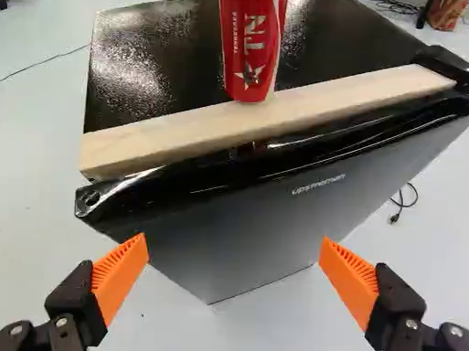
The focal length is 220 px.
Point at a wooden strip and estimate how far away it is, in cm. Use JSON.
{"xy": [115, 152], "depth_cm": 21.3}
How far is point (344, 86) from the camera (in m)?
0.257
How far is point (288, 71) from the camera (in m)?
0.283
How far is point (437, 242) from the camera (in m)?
0.996
